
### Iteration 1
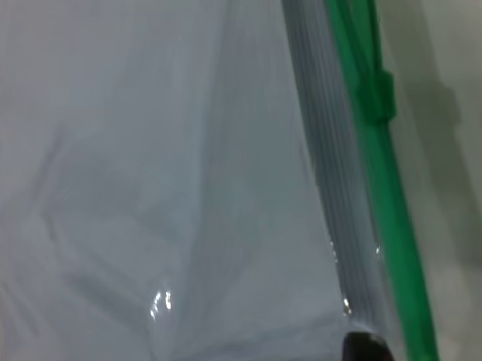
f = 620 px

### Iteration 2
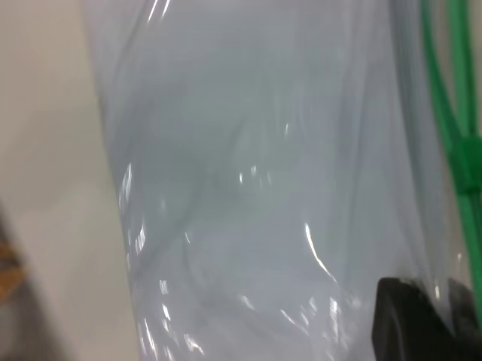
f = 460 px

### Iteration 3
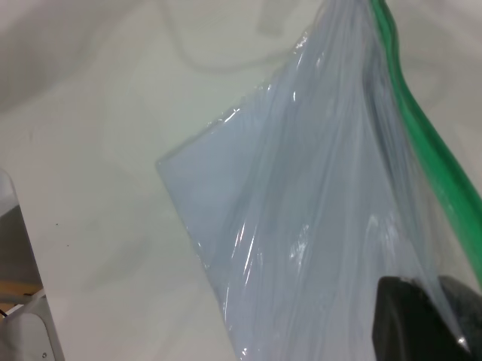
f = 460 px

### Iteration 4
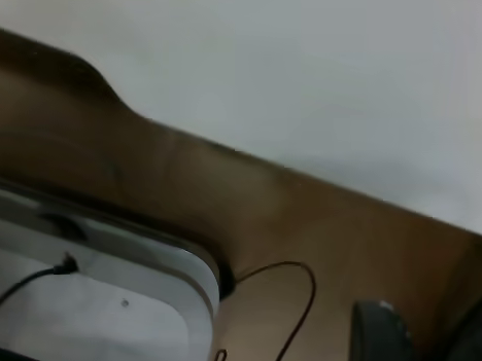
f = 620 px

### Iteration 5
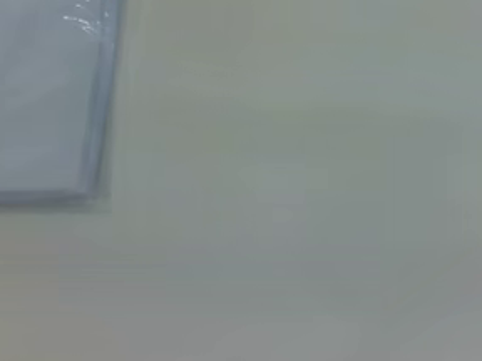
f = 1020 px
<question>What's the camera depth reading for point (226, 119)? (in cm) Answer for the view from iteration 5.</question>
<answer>54.6</answer>
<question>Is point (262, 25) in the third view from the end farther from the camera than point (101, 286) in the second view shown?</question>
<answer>Yes</answer>
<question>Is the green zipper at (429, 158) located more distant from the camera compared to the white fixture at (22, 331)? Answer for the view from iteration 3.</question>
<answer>No</answer>
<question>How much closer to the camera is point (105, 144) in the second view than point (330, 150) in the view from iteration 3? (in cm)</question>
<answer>4.6</answer>
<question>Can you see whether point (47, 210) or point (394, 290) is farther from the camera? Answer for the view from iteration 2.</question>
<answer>point (47, 210)</answer>
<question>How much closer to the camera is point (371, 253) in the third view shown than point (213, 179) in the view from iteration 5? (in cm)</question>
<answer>21.9</answer>
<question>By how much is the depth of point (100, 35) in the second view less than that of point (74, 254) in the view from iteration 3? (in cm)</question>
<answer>11.0</answer>
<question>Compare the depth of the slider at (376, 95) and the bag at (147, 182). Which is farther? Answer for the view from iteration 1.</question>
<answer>bag</answer>
